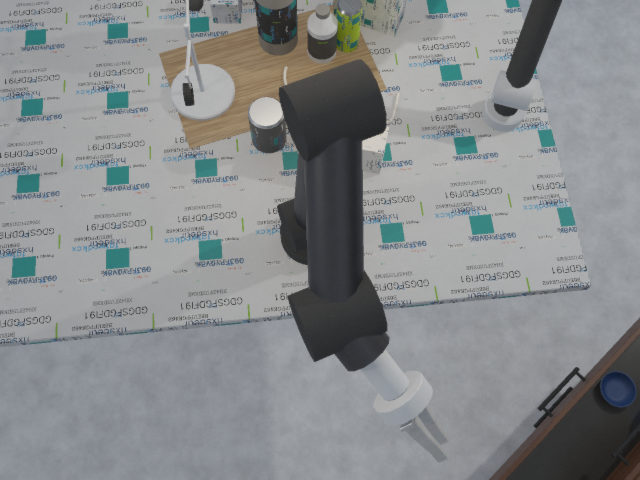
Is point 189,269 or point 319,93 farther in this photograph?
point 189,269

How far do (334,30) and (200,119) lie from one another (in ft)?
1.117

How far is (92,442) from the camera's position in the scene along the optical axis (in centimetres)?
201.8

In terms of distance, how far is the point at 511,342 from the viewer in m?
2.137

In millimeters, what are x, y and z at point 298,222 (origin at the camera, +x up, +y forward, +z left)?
(32, 1276, 39)

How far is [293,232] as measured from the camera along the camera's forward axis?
1.290m

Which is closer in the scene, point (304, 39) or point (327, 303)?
point (327, 303)

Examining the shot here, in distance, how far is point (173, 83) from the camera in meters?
1.539

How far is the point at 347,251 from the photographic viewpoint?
889mm

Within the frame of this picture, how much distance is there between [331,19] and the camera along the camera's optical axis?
1478 millimetres

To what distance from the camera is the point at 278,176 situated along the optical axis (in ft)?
4.844

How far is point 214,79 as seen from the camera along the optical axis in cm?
154.3

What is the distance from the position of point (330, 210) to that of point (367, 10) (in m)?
0.839

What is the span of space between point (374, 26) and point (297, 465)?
3.950 ft

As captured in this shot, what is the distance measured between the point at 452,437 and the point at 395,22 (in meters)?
1.168

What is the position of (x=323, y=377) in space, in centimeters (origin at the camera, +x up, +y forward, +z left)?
(-40.6, 209.2, -1.0)

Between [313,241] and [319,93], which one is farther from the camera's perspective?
[313,241]

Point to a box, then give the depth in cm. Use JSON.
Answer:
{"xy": [226, 11], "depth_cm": 157.8}
